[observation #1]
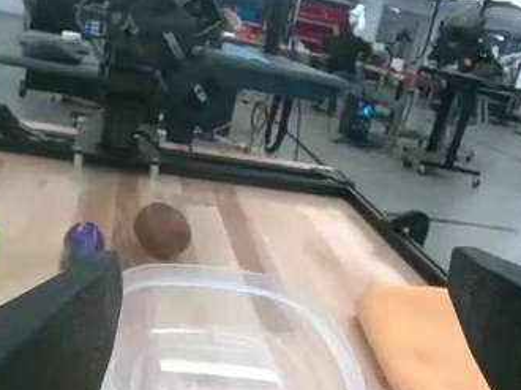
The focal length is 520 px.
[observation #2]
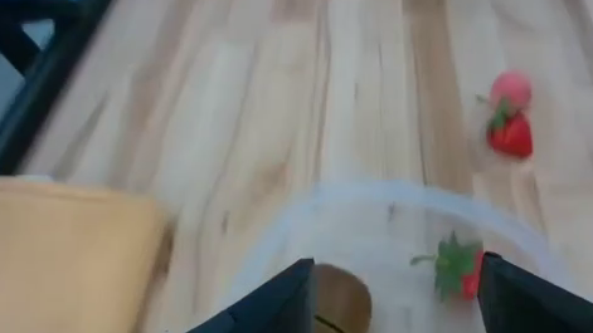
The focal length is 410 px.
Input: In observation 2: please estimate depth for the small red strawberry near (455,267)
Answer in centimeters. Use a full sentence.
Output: The distance between the lens and the small red strawberry near (455,267) is 22.9cm.
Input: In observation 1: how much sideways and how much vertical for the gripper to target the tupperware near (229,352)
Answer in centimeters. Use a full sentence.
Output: To face the tupperware near (229,352) head-on, the hand should translate 1.9cm left and 20.3cm down.
